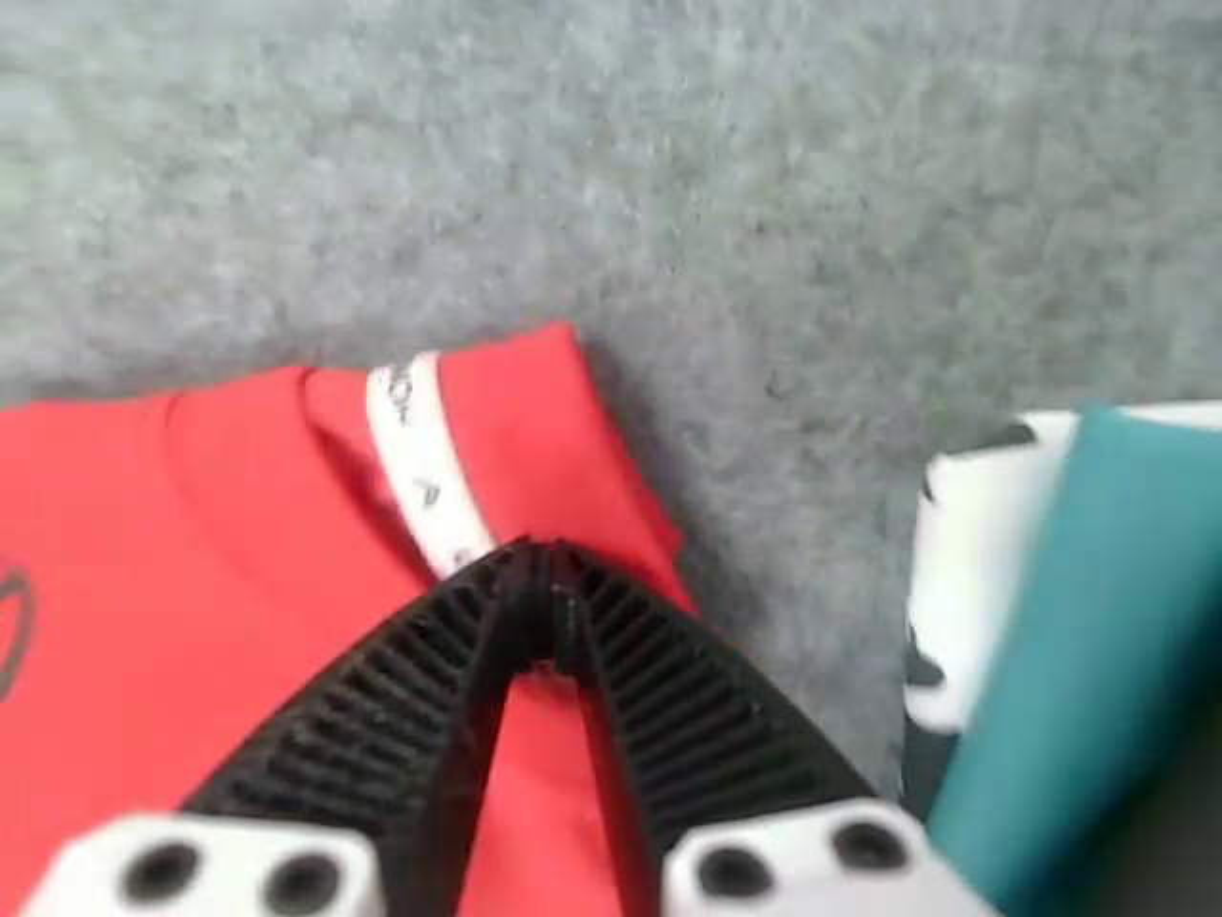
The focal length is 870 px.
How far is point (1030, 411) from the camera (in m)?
0.135
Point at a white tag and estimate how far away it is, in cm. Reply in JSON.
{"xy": [422, 467], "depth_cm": 13.0}
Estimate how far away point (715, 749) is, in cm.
9.0
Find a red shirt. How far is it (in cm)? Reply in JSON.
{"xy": [205, 543], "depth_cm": 14.0}
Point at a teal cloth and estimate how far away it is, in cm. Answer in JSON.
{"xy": [1104, 658], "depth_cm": 11.2}
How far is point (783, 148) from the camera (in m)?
0.127
